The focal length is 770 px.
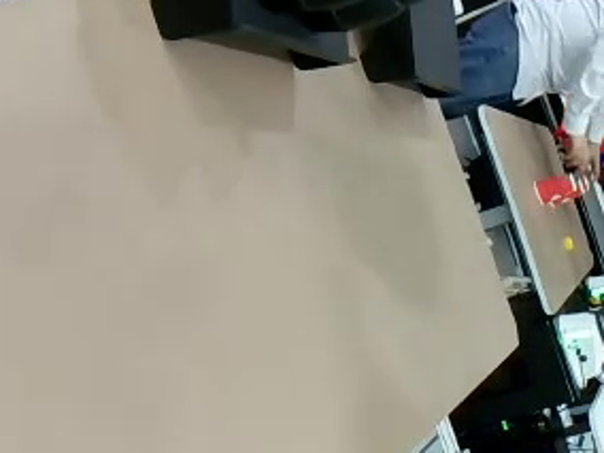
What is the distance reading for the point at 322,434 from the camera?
58.2cm

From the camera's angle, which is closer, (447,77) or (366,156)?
(366,156)

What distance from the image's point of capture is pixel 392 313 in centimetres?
77.7

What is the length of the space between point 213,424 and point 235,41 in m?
0.33

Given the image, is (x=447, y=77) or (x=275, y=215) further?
(x=447, y=77)

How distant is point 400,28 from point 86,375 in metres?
0.66

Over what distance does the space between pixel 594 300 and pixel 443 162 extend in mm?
1574

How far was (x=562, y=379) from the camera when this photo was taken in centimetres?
195.8

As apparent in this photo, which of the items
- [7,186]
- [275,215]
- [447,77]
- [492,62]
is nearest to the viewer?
[7,186]

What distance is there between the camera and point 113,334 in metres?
0.43

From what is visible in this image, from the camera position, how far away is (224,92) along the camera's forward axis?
0.63 meters

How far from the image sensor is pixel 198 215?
54.3cm

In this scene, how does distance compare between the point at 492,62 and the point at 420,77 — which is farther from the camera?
the point at 492,62

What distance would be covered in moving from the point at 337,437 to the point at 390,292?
224mm

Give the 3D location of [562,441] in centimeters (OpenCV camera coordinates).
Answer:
(71.6, 59.3, 199.0)

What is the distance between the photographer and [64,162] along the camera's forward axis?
442 millimetres

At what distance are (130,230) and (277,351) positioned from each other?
0.520ft

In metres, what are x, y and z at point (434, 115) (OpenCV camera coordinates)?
(0.200, -0.171, 1.163)

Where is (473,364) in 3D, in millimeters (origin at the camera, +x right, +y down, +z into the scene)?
(212, 172, 933)

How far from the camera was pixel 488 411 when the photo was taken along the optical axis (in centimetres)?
208.4

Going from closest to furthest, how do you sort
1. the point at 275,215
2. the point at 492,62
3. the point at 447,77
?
the point at 275,215 < the point at 447,77 < the point at 492,62

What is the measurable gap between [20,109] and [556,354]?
5.907 feet

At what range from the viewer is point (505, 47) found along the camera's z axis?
88.45 inches
